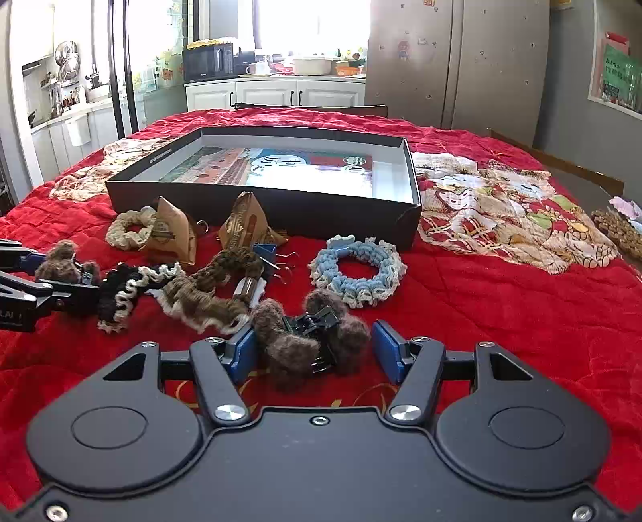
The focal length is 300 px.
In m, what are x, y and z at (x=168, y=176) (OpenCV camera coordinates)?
(-0.193, -0.098, 0.343)

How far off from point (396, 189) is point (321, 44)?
2122 millimetres

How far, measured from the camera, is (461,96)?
3.834 ft

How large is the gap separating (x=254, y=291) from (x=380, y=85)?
139.9 cm

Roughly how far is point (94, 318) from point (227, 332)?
109 millimetres

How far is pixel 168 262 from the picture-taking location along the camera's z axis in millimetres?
208

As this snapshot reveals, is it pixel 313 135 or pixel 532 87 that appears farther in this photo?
pixel 532 87

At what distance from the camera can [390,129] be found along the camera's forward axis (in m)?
0.563

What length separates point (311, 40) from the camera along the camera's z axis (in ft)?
6.055

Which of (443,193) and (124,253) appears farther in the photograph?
(443,193)

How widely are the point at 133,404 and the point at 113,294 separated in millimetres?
140

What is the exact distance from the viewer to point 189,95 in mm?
1876

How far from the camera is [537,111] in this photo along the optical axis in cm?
106.6

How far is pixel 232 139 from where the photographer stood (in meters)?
0.422

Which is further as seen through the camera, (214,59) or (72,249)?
(214,59)

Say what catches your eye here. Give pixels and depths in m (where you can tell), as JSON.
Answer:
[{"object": "brown scrunchie", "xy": [213, 288]}, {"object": "blue binder clip", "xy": [264, 253], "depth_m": 0.198}, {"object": "blue scrunchie", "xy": [357, 273]}]

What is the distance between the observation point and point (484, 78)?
1081mm

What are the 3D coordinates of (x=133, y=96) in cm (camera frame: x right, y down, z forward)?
(-122.6, -103.5, 149.7)
